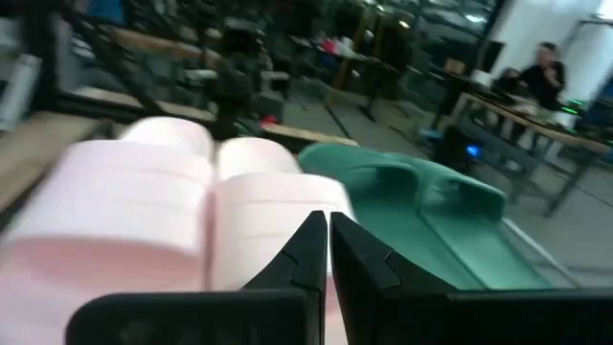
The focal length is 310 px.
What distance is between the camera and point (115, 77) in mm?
624

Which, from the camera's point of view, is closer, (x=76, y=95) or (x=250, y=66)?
(x=250, y=66)

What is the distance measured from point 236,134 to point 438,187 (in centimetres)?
53.4

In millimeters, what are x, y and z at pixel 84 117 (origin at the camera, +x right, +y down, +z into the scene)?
(-462, -111, 649)

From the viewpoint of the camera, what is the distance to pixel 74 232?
145mm

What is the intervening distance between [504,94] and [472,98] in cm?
32.5

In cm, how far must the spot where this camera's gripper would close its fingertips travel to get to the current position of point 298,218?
7.4

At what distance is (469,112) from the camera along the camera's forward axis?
3763 mm

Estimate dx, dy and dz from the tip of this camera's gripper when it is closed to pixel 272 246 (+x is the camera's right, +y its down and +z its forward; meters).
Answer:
(-0.027, 0.021, 0.052)

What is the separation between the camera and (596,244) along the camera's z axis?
2.851m

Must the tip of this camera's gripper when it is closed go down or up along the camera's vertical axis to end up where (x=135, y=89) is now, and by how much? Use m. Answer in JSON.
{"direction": "up", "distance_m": 0.185}

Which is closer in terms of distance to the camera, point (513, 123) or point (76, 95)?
point (76, 95)

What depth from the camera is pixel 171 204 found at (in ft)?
0.564

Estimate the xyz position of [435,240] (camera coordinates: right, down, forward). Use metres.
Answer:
(0.112, 0.060, 0.268)

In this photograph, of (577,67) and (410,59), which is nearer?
(577,67)

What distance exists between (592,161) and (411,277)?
4.051m

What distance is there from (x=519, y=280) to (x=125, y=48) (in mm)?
1764

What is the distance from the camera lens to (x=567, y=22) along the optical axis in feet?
11.413

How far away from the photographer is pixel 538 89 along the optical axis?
3.414 metres

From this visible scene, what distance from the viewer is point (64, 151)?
0.522m

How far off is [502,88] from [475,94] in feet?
0.961

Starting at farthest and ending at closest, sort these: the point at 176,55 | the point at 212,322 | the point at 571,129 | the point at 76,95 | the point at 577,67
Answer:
the point at 577,67 → the point at 571,129 → the point at 176,55 → the point at 76,95 → the point at 212,322

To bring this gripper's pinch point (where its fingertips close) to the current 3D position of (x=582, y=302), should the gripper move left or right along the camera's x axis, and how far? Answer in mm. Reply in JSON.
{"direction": "right", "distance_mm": 22}

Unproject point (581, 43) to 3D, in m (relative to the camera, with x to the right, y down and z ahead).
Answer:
(3.101, -1.414, 3.463)

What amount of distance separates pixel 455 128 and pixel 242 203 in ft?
12.433

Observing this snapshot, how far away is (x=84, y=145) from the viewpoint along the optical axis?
186mm

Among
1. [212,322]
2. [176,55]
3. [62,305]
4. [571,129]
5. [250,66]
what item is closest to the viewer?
[212,322]
